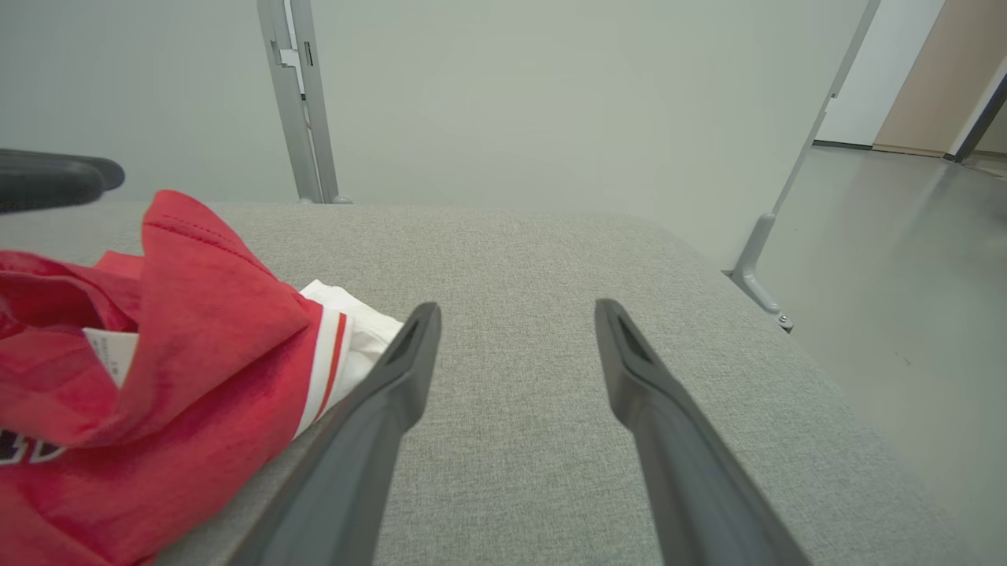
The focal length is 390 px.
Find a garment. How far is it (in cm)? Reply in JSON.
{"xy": [159, 399], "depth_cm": 13.2}
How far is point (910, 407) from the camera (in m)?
0.883
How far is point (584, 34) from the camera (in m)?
0.656
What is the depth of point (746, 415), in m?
0.241
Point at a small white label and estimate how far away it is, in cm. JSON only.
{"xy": [113, 344], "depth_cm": 13.6}
